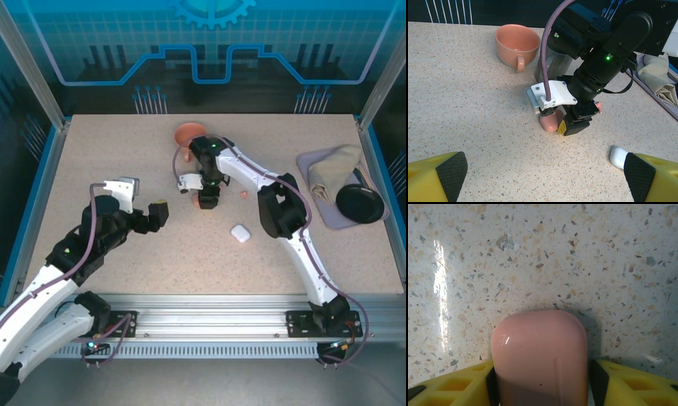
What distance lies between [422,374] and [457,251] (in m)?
0.075

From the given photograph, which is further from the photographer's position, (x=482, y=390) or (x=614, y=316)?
(x=614, y=316)

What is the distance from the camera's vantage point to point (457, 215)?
0.077 meters

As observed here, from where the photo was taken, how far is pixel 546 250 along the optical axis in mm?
80

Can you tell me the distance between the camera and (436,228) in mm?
79

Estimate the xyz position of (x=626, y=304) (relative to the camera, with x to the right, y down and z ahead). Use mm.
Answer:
(43, -1, 85)

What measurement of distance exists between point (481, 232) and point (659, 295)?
0.094 metres

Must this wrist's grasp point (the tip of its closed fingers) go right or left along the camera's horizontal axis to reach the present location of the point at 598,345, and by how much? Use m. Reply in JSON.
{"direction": "right", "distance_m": 0.029}

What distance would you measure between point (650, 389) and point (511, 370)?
0.056 meters

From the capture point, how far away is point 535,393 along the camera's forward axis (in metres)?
0.073

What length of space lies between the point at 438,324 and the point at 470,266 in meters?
0.037

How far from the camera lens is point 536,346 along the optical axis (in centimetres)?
6.9

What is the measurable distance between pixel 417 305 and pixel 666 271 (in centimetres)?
12.9

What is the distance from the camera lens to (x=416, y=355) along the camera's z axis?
94 mm

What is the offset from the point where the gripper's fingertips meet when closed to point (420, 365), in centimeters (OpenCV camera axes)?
(-7.3, 0.0, 0.2)

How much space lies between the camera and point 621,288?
0.272 ft

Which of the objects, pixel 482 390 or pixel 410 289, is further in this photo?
pixel 410 289

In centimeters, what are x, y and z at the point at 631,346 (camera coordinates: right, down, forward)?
(4.8, 2.2, 9.0)

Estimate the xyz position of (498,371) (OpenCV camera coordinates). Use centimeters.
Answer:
(-2.1, 2.9, 7.4)

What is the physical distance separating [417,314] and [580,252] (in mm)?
92

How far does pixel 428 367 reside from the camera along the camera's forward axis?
0.313 ft

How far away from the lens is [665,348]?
8.9cm

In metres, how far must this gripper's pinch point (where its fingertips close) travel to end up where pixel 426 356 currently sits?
0.069
